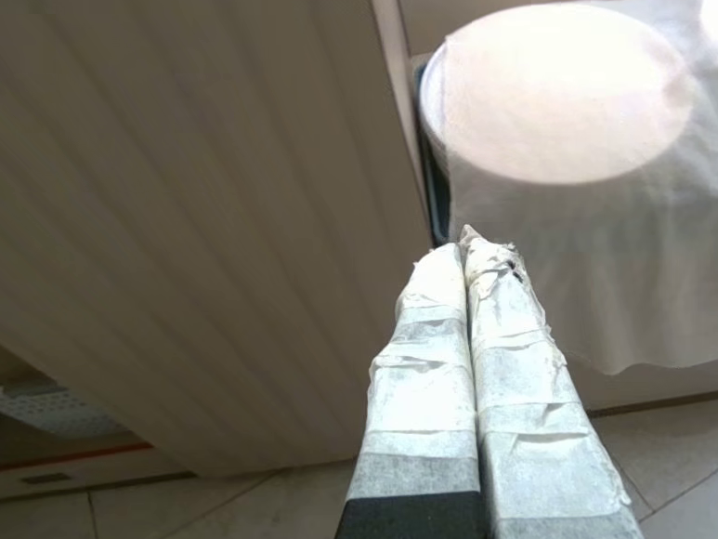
Need to know if the spot at column 163, row 335 is further from the camera than the spot at column 423, row 18.
1: Yes
2: No
Answer: 2
Judging from the image, how far is the spot at column 309, row 37 from the spot at column 599, row 347?
1: 43.9 cm
2: 21.1 cm
3: 10.1 cm
4: 4.9 cm
Answer: 1
Could you check if the spot at column 567, row 168 is closer to the camera than 80 cm?
1: No
2: Yes
Answer: 2
dist the spot at column 38, row 51 to the spot at column 176, row 274?
1: 9.9 cm
2: 39.9 cm
3: 80.1 cm
4: 19.9 cm
Answer: 4
